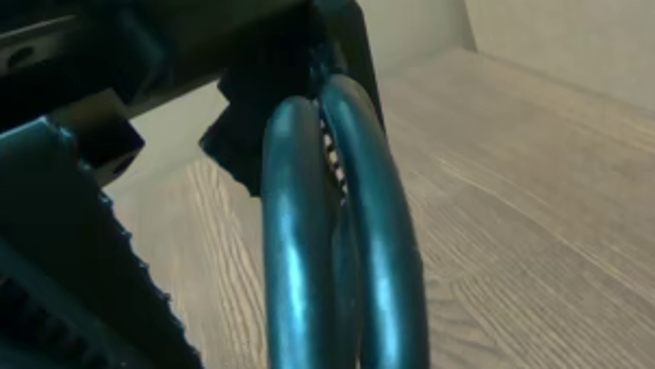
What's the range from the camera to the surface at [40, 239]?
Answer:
11.6 cm.
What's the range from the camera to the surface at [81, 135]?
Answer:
16.3 cm.
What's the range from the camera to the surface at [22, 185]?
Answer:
11.5 cm.
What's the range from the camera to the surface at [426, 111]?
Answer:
81.5 cm.
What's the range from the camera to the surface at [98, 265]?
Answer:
12.2 cm.
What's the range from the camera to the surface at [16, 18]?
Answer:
13.0 cm.
